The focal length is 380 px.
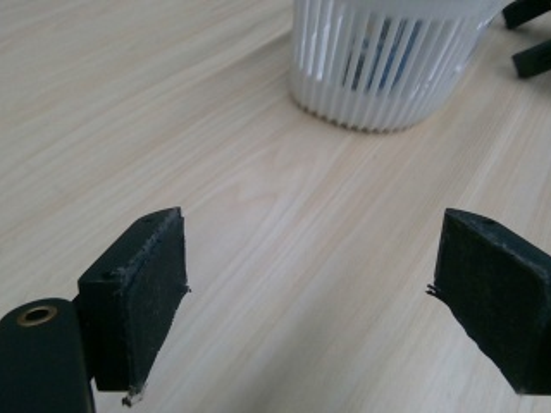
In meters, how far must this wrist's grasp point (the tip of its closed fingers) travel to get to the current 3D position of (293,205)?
0.106

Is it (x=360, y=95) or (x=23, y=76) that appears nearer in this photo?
(x=360, y=95)

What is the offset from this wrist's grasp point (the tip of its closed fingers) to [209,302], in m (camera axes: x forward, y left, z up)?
(0.066, 0.043, -0.038)

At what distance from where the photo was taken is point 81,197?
212 mm

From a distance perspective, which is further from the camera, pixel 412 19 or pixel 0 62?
pixel 0 62

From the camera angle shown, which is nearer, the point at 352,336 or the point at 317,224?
the point at 352,336

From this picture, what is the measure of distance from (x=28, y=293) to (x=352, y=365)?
15.4cm

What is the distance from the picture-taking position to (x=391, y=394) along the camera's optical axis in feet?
0.526

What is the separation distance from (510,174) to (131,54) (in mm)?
298

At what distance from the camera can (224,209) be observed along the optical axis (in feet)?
0.702

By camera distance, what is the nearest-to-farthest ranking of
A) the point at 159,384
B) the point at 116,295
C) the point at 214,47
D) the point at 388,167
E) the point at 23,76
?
1. the point at 116,295
2. the point at 159,384
3. the point at 388,167
4. the point at 23,76
5. the point at 214,47

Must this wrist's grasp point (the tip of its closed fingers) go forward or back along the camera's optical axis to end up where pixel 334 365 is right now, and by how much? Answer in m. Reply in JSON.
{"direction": "forward", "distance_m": 0.053}

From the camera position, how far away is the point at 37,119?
248 mm

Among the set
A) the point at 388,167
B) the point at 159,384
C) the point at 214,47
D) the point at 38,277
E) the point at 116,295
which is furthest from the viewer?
the point at 214,47

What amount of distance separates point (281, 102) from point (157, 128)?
91 millimetres

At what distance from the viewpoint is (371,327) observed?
178mm

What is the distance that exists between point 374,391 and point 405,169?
140mm

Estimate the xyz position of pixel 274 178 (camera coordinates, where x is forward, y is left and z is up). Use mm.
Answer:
(231, 1, 17)

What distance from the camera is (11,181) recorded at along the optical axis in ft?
0.706

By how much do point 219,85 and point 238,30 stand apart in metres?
0.085

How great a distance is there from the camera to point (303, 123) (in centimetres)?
26.4

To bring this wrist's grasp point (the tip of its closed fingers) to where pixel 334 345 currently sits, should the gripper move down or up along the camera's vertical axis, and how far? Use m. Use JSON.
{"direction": "down", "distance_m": 0.056}

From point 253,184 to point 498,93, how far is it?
8.97 inches

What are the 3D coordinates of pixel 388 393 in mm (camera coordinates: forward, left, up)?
(160, -49, -81)

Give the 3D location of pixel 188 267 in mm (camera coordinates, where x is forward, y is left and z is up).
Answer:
(190, 44, -31)

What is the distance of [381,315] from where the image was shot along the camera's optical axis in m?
0.182

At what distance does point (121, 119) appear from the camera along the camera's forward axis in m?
0.253
